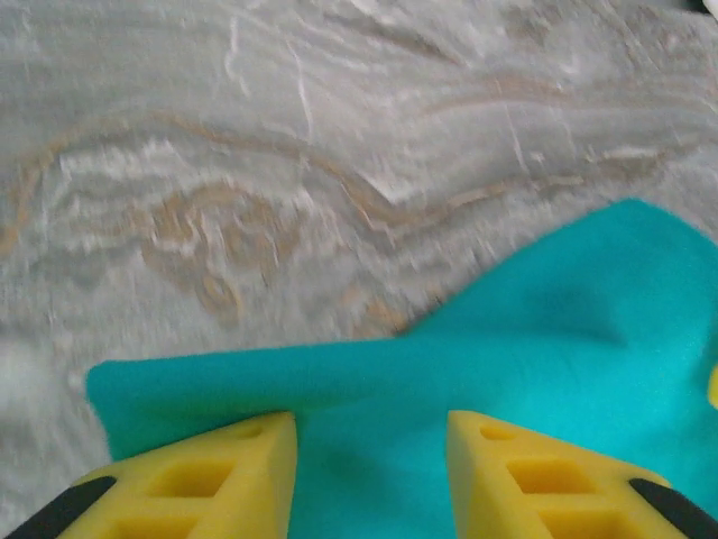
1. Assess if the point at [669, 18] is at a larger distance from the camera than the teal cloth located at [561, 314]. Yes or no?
Yes
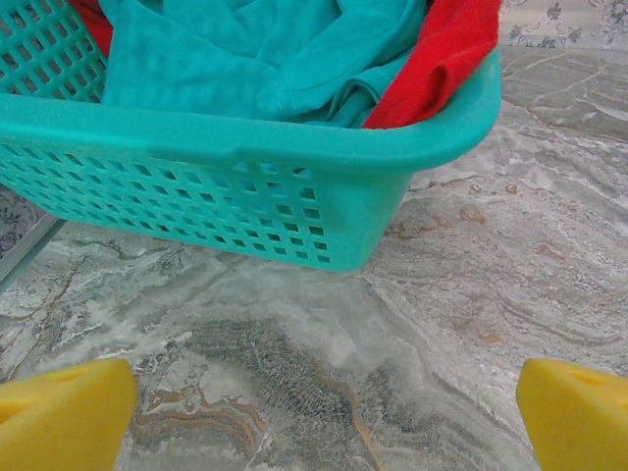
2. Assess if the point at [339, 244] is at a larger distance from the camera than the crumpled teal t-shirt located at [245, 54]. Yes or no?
No
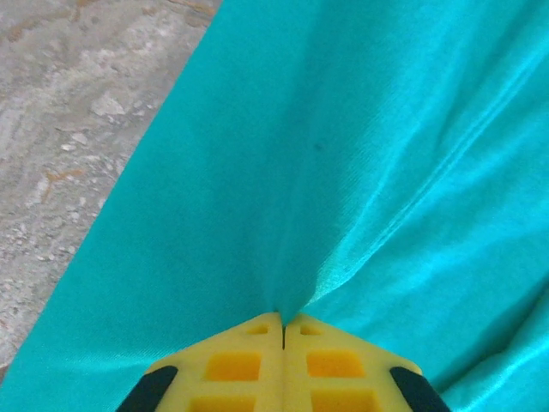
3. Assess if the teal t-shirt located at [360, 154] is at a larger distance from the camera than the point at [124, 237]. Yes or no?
No
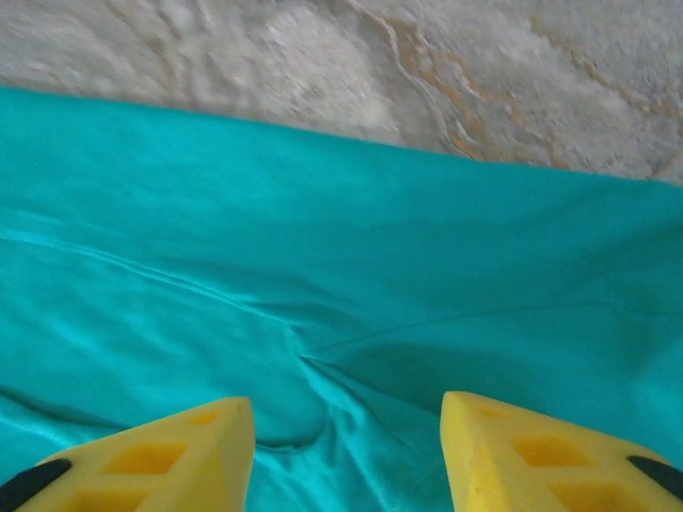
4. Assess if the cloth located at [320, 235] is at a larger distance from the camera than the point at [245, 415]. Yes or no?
Yes
